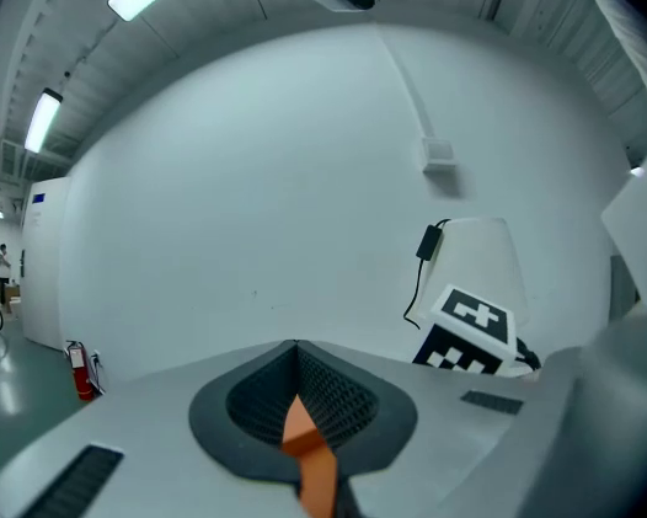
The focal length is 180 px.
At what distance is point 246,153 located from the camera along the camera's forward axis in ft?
1.71

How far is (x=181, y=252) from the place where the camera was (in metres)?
0.54

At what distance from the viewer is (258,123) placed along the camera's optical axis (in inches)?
20.49

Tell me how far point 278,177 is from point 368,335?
19.63 inches

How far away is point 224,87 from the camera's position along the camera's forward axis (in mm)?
554

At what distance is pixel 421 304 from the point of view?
1.014 feet

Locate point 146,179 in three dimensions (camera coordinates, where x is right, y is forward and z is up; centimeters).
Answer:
(-80.5, 58.6, 36.9)

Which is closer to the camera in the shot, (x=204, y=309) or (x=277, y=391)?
(x=277, y=391)

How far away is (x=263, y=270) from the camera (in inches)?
19.57

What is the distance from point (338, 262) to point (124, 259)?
967mm

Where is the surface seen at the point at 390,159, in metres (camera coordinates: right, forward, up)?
(0.190, 0.465, 0.270)

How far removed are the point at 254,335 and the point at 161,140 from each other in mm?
972

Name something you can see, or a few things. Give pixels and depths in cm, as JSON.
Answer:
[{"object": "wall", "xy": [272, 181], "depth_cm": 50.4}]

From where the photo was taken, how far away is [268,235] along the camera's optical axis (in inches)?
19.63

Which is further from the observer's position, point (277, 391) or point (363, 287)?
point (363, 287)

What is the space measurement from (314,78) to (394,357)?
93.0 cm

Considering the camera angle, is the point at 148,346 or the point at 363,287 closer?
the point at 363,287

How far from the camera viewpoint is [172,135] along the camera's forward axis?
0.58 meters
